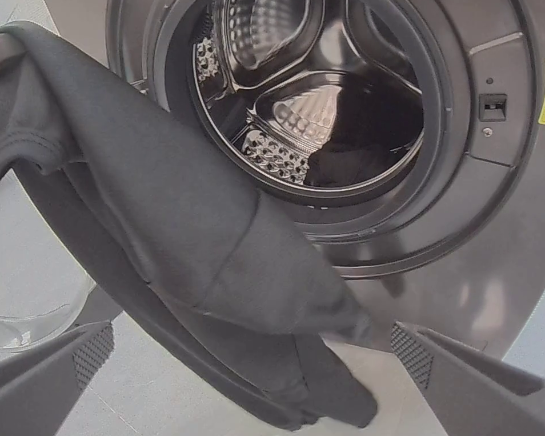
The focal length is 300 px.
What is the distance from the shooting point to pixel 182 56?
0.311 m

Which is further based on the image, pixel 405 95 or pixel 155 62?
pixel 405 95

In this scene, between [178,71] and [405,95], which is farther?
[405,95]

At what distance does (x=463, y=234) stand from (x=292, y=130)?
0.429 m

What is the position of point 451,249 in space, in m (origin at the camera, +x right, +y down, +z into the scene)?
(0.192, 0.038, 0.298)

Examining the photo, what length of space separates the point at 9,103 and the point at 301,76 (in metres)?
0.510

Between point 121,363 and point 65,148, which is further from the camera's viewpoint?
point 121,363

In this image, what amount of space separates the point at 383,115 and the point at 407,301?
0.329 m

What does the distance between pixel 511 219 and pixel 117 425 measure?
2.335 feet

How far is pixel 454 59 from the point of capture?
18.0 cm

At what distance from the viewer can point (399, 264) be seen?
13.83 inches

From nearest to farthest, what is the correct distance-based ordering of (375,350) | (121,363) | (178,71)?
(178,71)
(375,350)
(121,363)

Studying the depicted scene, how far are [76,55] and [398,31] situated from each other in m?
0.207

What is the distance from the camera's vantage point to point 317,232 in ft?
1.229

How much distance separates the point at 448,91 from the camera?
195 mm

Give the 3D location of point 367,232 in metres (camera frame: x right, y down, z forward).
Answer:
(0.107, 0.018, 0.334)

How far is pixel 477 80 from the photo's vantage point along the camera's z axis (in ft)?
0.600

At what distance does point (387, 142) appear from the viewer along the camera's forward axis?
0.541m

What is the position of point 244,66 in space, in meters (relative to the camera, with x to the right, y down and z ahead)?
(-0.056, -0.318, 0.572)

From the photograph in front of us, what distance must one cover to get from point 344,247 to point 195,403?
0.418 m

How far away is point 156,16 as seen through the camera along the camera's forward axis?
0.247 metres

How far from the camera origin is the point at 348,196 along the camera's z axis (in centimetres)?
39.5

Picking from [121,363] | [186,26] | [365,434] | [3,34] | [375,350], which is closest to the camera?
[3,34]
